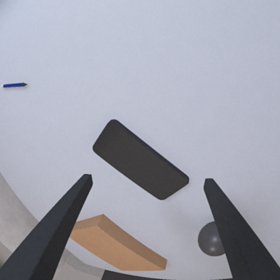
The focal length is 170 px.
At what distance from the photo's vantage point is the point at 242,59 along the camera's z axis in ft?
0.466

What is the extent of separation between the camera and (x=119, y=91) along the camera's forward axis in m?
0.201

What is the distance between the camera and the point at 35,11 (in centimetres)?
17.1

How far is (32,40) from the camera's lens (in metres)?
0.195

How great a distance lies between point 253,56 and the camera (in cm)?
13.6

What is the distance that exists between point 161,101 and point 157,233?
0.286 m

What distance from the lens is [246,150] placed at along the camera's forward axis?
0.189 m

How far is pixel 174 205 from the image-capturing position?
0.891 ft

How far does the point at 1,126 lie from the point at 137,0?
1.296ft

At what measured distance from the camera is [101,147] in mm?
241

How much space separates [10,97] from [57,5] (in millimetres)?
200

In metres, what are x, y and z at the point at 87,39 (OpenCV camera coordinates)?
(-0.067, -0.123, 0.178)

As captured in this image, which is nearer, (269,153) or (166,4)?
(166,4)

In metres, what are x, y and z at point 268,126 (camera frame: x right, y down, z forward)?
(0.156, -0.016, 0.165)

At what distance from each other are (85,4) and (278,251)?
0.663 meters
